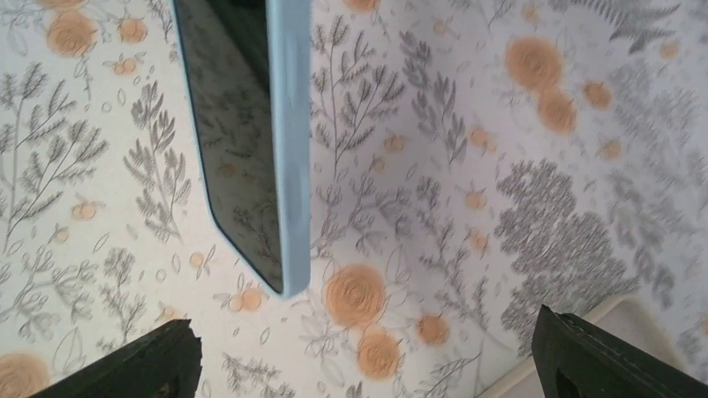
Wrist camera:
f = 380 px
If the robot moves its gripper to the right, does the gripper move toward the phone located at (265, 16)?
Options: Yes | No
No
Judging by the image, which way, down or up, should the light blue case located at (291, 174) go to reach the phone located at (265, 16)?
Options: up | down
up
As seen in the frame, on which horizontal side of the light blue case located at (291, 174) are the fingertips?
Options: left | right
right
